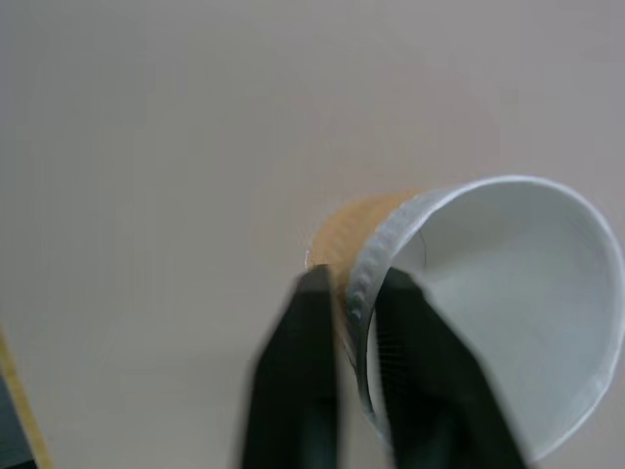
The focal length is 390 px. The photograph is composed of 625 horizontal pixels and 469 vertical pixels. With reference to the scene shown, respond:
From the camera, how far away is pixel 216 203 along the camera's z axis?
162mm

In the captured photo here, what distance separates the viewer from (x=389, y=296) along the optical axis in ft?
0.249

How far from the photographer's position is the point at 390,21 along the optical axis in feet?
0.564

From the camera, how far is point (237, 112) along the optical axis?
16.0 cm

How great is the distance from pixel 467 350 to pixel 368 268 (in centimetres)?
2.5

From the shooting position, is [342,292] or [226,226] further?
[226,226]

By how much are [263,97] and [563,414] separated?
14.7 cm

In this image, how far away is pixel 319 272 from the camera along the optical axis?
0.082m

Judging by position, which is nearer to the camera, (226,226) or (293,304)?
(293,304)

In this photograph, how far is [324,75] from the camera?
6.61 inches

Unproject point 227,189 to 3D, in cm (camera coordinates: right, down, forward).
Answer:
(-3.4, -1.9, 16.3)

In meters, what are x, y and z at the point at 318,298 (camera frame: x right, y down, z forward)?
(0.002, 0.012, 0.074)

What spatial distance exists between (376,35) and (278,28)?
0.146 feet

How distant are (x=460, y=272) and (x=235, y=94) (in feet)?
0.371

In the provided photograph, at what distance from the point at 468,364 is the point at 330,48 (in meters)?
0.145

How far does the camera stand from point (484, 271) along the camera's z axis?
0.129 meters

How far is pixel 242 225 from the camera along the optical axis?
0.166m

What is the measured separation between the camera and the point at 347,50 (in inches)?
6.65

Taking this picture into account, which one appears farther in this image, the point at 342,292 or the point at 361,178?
the point at 361,178

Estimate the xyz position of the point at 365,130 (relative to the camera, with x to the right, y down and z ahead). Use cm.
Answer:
(2.7, -4.7, 17.6)

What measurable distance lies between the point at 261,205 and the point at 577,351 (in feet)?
0.396
